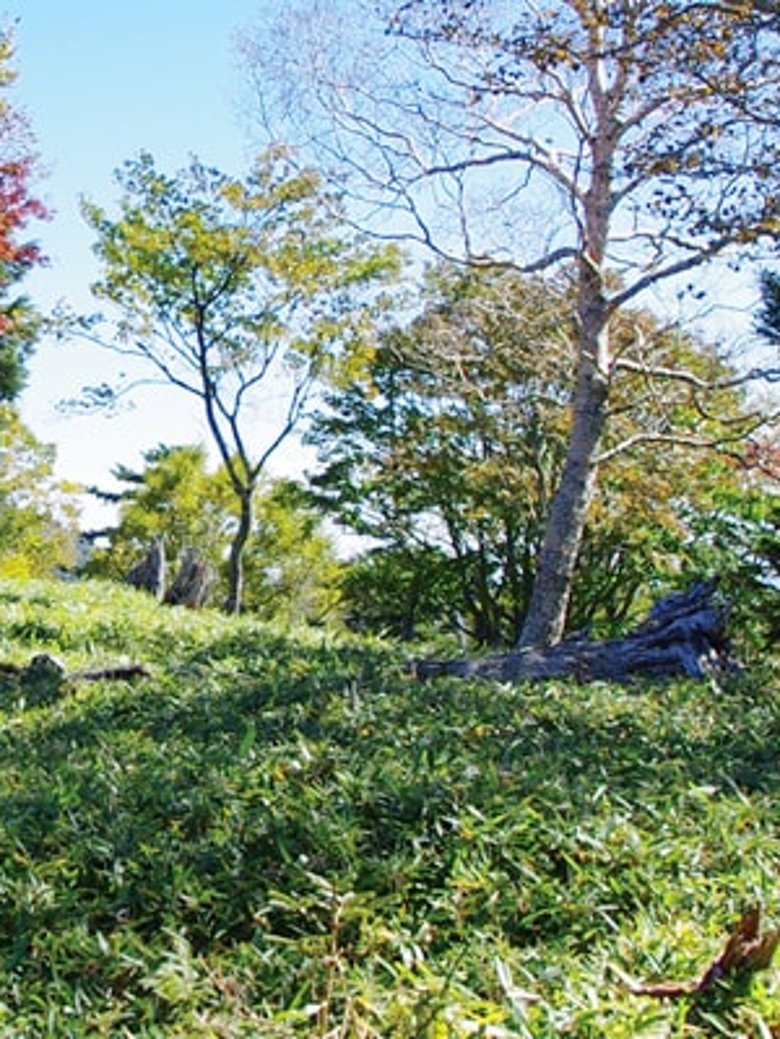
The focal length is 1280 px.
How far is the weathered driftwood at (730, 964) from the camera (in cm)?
296.7
